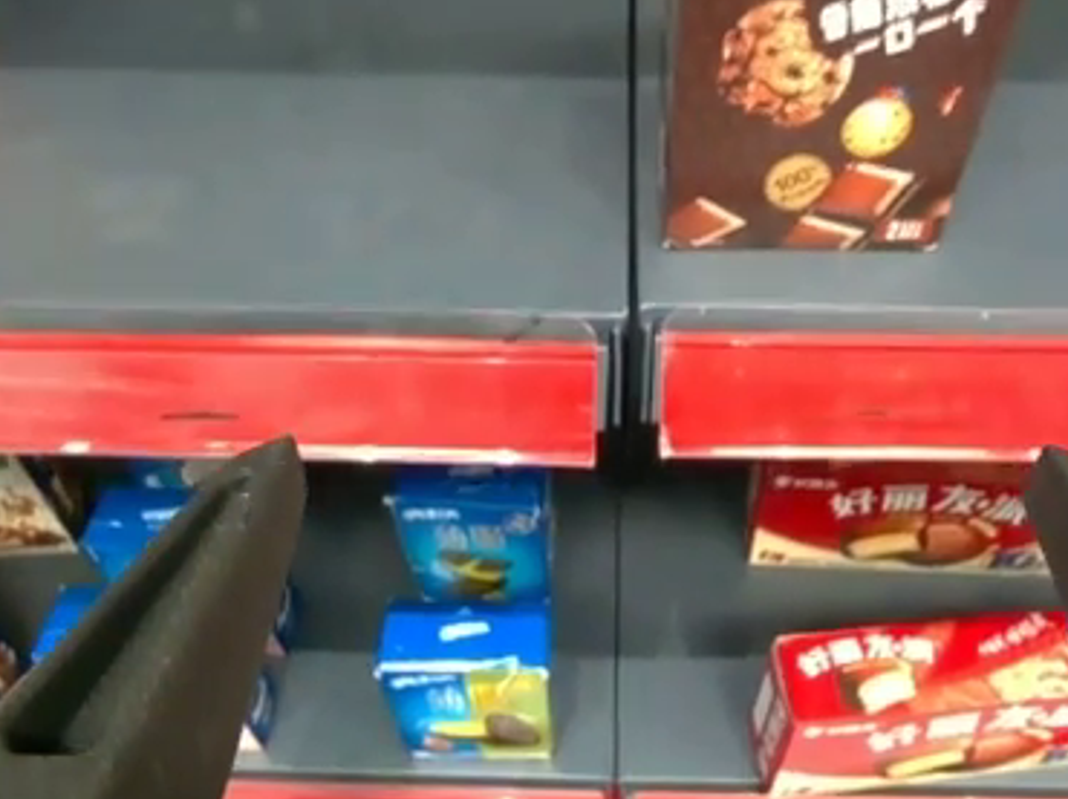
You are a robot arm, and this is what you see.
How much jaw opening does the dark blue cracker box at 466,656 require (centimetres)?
Approx. 9.2 centimetres
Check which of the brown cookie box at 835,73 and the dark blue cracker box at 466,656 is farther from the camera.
The dark blue cracker box
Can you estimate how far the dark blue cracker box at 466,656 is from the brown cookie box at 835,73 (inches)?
Approx. 14.0 inches
